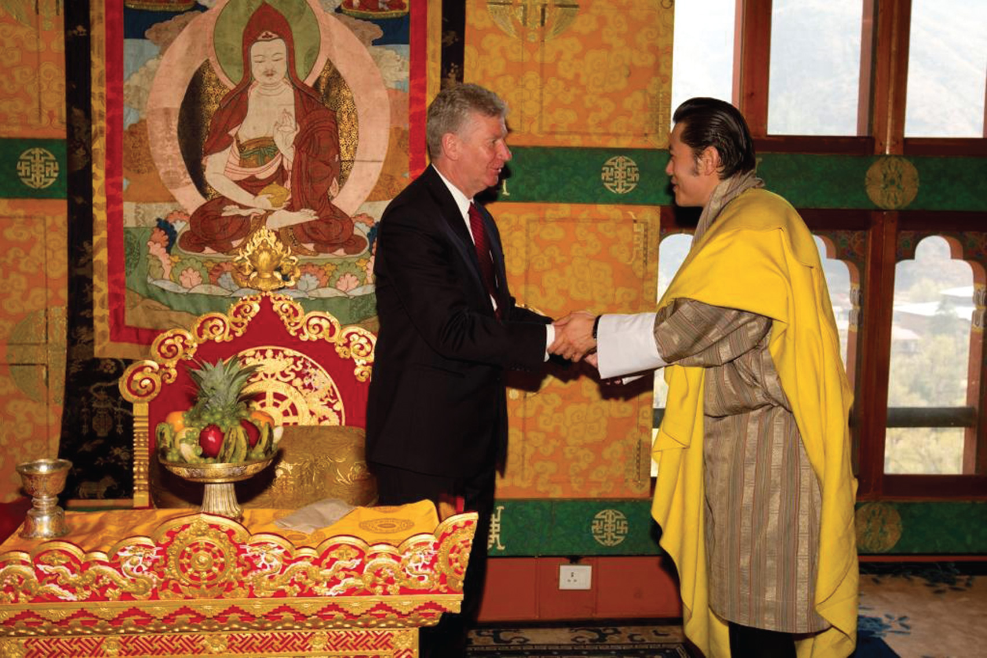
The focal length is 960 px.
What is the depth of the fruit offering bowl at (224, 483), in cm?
230.7
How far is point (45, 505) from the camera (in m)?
2.154
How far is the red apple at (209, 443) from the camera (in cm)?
226.4
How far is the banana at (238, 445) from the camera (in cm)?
228.9
